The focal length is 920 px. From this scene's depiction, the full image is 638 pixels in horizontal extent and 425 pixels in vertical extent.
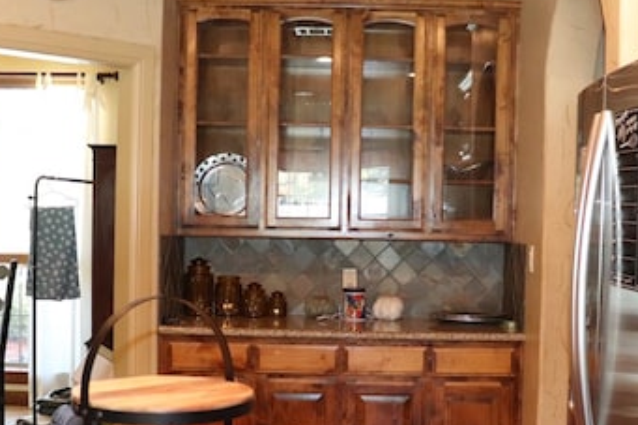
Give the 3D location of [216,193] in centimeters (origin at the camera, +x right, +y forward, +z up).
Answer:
(-50, 448, 9)

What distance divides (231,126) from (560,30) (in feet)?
5.31

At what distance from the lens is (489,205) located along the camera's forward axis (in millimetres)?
4417

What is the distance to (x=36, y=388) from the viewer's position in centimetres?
582

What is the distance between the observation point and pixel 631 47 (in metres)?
2.68

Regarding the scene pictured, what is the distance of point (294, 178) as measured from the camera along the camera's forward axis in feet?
14.7

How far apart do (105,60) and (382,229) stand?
1.48 m

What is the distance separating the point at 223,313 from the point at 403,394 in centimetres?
101

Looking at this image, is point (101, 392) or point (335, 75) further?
point (335, 75)

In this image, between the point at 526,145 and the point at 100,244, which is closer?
the point at 526,145

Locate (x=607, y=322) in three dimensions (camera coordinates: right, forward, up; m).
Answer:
(0.66, 2.07, -0.25)

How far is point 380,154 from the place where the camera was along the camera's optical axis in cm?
449

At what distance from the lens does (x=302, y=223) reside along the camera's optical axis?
4.43 meters

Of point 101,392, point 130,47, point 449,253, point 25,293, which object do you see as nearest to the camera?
point 101,392

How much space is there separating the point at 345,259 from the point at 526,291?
1.04 meters

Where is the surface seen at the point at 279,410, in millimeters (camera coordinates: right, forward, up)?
(-175, 4085, -886)

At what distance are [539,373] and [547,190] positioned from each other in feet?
2.49

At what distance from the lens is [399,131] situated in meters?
4.48

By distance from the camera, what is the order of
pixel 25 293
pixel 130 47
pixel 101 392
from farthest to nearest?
pixel 25 293, pixel 130 47, pixel 101 392

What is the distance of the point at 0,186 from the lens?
6.60m

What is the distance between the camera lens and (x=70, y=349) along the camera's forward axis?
6.11 metres

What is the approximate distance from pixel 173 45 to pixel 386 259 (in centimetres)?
150

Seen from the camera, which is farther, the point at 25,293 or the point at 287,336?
the point at 25,293
